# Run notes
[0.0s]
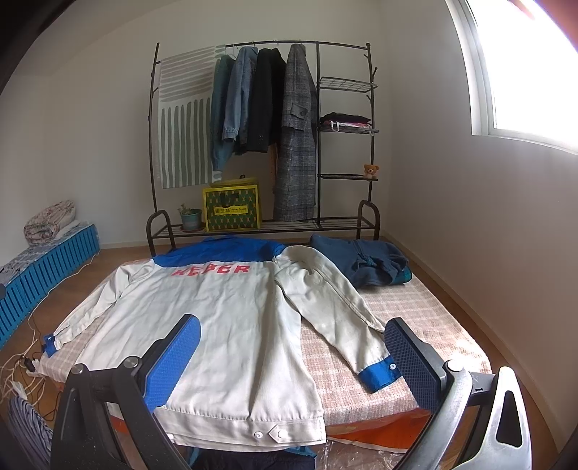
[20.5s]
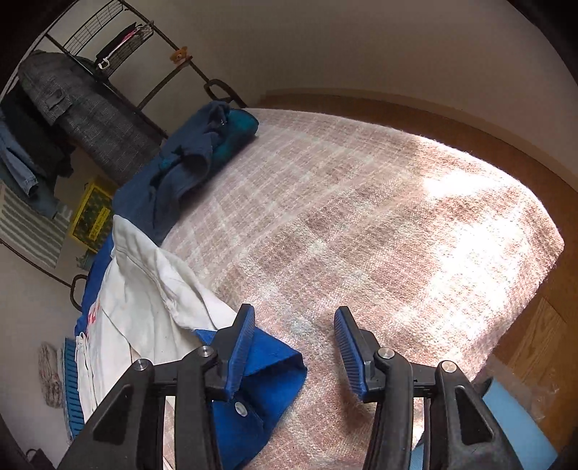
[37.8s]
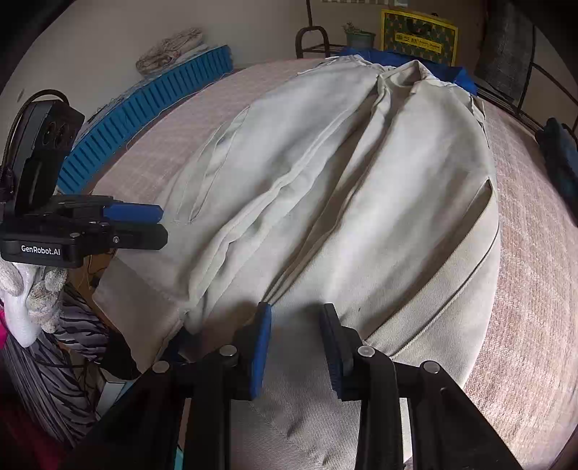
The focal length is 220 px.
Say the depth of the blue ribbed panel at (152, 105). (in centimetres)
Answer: Around 115.8 cm.
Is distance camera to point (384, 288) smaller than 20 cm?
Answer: Yep.
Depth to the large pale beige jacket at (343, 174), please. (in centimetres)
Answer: 16.0 cm from the camera.
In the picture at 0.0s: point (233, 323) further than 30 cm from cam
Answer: Yep.
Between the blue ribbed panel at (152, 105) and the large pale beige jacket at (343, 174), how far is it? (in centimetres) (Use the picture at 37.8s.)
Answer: Roughly 179.8 cm in a straight line.
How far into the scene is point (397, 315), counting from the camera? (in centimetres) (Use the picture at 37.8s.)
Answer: About 11.0 cm.
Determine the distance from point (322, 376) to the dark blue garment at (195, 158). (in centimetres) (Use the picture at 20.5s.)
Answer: It comes to 30.0 cm.
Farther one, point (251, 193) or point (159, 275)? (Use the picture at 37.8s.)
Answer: My answer is point (251, 193).
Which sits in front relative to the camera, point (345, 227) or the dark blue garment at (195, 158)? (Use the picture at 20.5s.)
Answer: The nearer one is point (345, 227).
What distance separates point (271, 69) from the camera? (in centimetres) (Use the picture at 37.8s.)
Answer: Maybe 42.9 cm.
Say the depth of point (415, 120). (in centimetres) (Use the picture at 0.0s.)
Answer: Depth: 118.9 cm.
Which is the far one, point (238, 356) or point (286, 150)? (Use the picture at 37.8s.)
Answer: It's point (286, 150).
